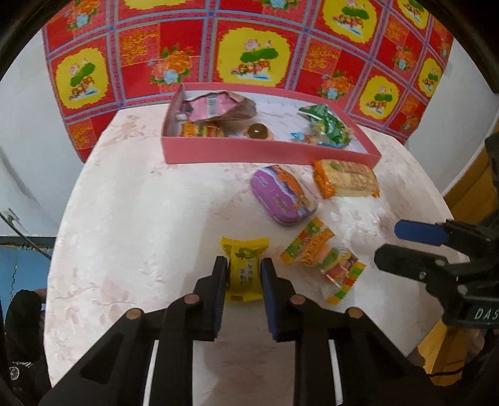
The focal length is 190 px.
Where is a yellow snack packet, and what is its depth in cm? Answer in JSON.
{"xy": [244, 269], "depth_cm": 11.7}
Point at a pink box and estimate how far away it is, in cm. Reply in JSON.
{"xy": [268, 153], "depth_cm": 18.6}
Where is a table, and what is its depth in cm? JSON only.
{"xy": [131, 219], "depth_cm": 14.0}
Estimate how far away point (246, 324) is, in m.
0.111
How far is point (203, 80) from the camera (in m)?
0.249
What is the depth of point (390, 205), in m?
0.202
